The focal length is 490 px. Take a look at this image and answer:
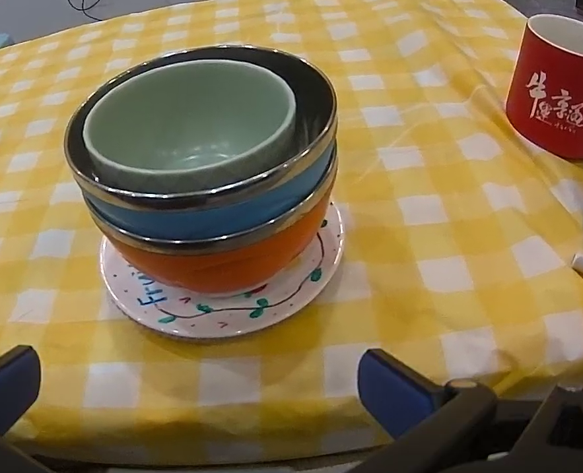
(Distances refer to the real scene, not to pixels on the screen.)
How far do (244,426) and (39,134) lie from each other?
1.173ft

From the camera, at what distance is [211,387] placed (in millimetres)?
250

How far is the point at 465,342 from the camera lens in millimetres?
259

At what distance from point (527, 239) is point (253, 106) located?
7.87 inches

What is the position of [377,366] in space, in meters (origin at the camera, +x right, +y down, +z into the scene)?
(0.024, 0.035, 0.131)

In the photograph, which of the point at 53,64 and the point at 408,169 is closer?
the point at 408,169

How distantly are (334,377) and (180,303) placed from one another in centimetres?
9.4

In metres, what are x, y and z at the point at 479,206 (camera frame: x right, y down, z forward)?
(0.133, -0.020, 0.330)

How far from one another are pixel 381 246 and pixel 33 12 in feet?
6.15

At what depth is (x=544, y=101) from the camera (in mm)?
334

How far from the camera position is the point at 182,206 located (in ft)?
0.62

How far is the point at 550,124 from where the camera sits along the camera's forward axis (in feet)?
1.11

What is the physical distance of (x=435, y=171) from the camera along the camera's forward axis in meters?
0.36

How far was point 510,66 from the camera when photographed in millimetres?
469

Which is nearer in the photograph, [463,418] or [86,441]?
[463,418]

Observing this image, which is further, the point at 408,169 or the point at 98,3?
the point at 98,3

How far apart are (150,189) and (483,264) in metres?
0.21

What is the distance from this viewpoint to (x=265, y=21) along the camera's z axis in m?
0.57

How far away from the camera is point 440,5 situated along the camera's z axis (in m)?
0.59

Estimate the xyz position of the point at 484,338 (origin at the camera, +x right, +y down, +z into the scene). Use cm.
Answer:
(11.0, 5.6, 25.9)

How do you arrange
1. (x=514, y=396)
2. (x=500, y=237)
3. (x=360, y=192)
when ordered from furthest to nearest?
(x=360, y=192), (x=500, y=237), (x=514, y=396)

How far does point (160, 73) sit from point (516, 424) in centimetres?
23.4

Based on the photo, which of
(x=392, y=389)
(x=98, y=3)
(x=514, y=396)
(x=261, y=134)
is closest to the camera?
(x=392, y=389)
